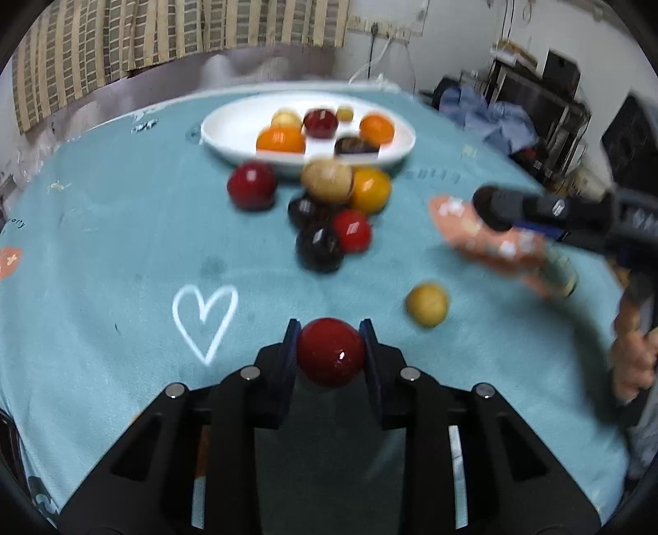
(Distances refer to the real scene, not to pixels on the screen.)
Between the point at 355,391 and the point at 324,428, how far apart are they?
0.080ft

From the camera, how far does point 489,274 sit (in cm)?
17.5

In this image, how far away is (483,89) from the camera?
3.358 feet

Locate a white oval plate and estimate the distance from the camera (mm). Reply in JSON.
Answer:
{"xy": [230, 134], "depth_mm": 270}

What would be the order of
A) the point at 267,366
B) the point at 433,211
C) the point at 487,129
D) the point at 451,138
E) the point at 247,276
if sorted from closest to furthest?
the point at 267,366 < the point at 247,276 < the point at 433,211 < the point at 451,138 < the point at 487,129

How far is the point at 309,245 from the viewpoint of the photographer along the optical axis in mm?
151

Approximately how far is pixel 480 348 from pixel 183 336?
0.592 feet

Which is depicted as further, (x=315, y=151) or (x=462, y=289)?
(x=315, y=151)

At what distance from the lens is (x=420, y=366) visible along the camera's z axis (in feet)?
0.410

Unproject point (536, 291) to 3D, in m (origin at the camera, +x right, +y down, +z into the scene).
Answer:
(0.183, 0.026, 0.166)

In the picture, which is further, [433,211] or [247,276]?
[433,211]

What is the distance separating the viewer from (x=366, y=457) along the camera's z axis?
9.1 cm

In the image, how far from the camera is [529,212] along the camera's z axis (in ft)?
0.330

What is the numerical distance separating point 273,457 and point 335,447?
0.096ft

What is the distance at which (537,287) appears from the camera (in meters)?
0.169

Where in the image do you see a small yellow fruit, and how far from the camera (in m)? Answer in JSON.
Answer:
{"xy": [427, 304], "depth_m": 0.133}

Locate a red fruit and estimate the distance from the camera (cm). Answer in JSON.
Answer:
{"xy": [331, 351], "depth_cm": 9.8}

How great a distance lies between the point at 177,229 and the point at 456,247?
8.84 inches

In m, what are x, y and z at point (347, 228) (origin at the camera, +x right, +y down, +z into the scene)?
(0.012, -0.022, 0.166)

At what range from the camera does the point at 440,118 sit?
410 millimetres
